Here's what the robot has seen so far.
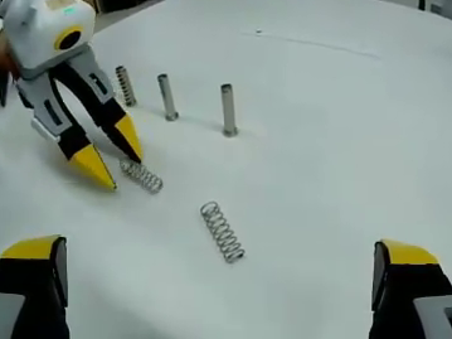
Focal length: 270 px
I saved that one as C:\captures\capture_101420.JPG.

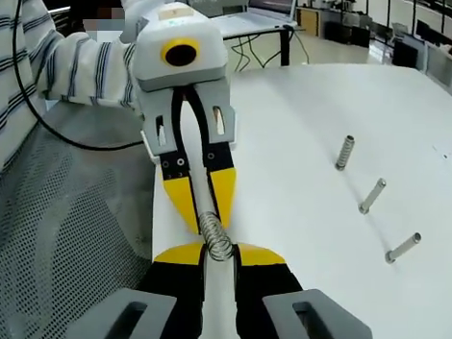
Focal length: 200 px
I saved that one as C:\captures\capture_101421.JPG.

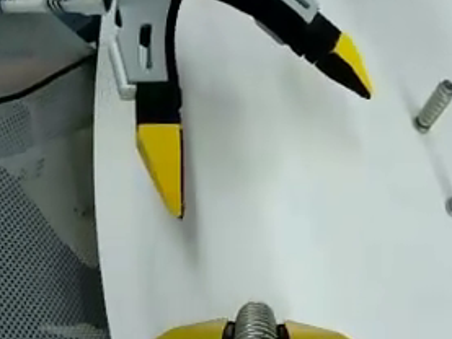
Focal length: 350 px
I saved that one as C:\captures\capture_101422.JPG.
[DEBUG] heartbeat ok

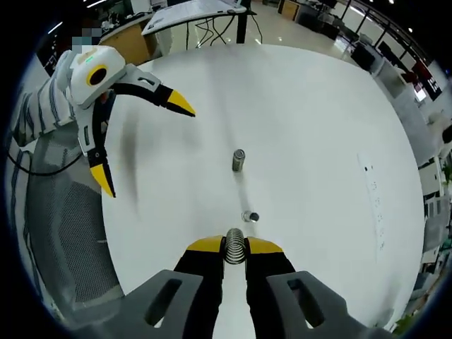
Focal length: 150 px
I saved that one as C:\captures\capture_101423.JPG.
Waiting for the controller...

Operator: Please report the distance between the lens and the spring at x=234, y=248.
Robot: about 0.100m
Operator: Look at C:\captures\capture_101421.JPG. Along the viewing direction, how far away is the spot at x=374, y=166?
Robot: about 0.268m
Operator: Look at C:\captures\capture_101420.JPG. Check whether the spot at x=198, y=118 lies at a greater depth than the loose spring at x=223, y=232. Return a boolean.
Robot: true
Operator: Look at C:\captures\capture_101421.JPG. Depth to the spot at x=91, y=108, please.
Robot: about 0.255m
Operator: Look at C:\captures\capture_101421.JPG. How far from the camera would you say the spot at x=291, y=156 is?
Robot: about 0.304m
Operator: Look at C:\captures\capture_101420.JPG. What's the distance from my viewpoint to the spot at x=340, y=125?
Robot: about 0.287m
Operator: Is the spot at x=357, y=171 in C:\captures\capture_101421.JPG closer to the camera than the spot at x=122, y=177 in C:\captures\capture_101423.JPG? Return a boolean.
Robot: false
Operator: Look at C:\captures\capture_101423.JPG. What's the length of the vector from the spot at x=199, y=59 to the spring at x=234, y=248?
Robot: about 0.440m
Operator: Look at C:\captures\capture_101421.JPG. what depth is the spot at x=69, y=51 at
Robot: about 0.184m
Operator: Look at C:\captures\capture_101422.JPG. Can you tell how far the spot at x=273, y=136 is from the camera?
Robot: about 0.269m
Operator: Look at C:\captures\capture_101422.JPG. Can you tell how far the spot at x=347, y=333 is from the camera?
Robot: about 0.201m
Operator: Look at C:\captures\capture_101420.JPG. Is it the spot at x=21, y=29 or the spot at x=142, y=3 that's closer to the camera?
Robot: the spot at x=21, y=29
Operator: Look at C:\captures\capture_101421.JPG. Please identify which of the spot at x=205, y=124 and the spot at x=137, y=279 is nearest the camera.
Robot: the spot at x=205, y=124
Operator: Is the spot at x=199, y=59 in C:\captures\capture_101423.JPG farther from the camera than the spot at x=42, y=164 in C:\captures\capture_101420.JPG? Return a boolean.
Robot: true
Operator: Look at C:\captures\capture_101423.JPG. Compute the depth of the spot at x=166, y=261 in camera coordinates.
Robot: about 0.189m
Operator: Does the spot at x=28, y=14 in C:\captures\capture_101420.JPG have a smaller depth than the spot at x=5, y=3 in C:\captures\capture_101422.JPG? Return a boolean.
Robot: true
